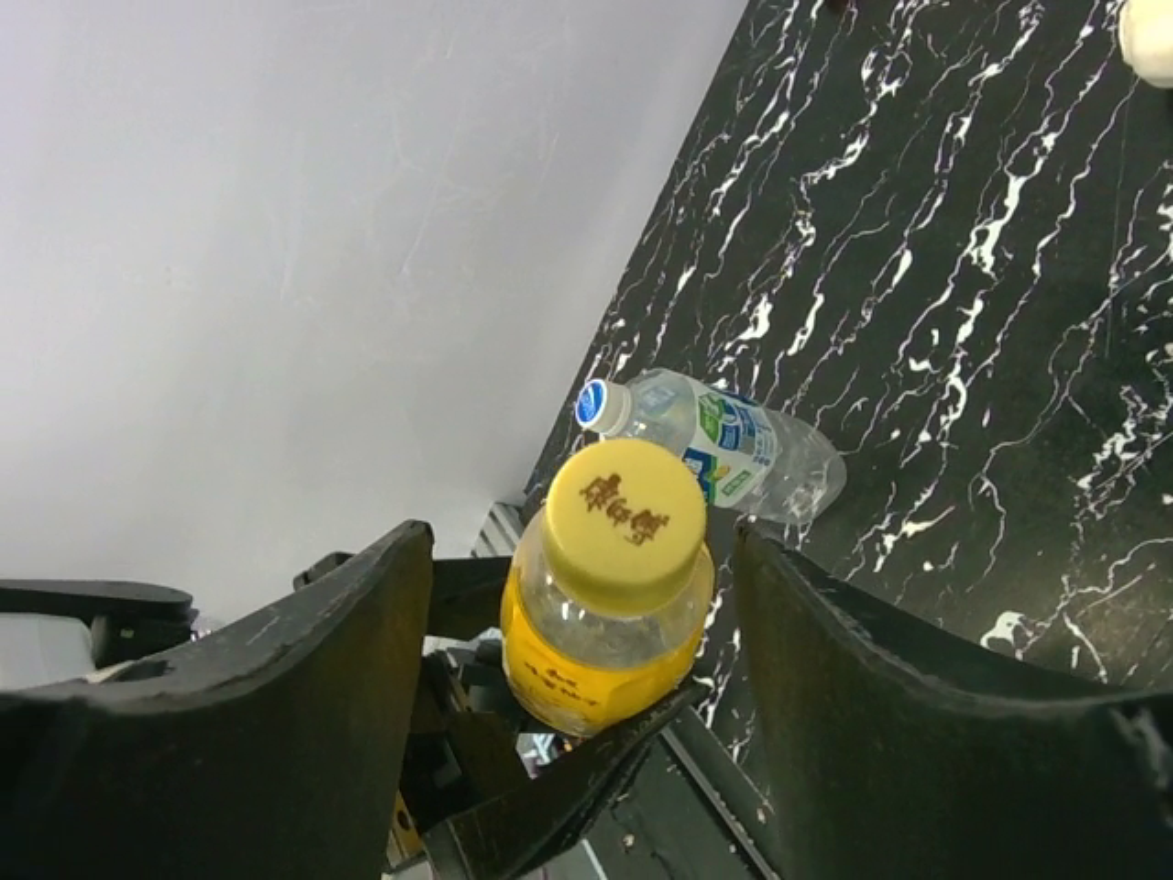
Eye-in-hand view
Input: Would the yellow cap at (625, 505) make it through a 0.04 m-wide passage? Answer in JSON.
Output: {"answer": true}
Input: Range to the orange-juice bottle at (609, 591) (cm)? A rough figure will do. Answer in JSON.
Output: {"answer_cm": 13}
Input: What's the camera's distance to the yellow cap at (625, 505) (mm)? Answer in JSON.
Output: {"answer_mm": 133}
